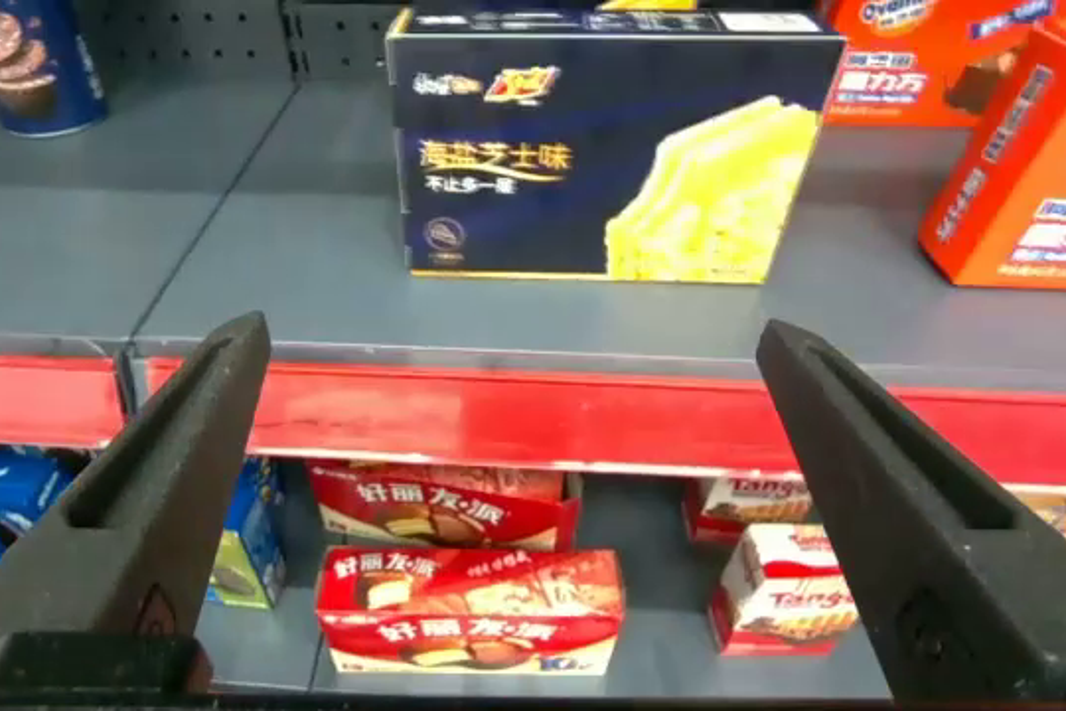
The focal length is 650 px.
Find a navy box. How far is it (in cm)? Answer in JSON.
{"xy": [612, 147], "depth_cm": 27.0}
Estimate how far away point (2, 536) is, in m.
0.56
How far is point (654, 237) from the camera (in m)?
0.30
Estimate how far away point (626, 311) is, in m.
0.30
